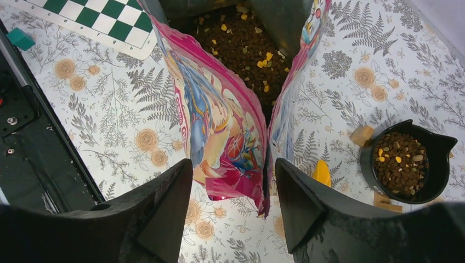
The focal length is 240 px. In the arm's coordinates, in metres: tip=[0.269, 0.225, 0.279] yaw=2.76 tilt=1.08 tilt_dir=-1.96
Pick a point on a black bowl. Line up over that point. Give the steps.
Black bowl: at (438, 143)
Where the gripper would land: (234, 175)
Offset right in the picture ≈ 0.328 m
Offset up in the picture ≈ 0.045 m
Picture right, in the arm's axes = (cos(yaw), sin(yaw)) = (cos(2.76), sin(2.76)) = (-0.928, 0.372)
Picture up, in the arm's axes = (-sin(yaw), cos(yaw)) = (-0.372, -0.928)
Move = offset right × picture right + offset up × picture up = 0.328 × (-0.928, 0.372) + 0.045 × (-0.372, -0.928) = (-0.321, 0.080) m
New position = tip + move = (0.269, 0.225) + (-0.321, 0.080) = (-0.052, 0.305) m
Distance to move = √((-0.321)² + 0.080²) = 0.331 m
Lined up already (within 0.02 m)? 0.331 ≥ 0.02, so no
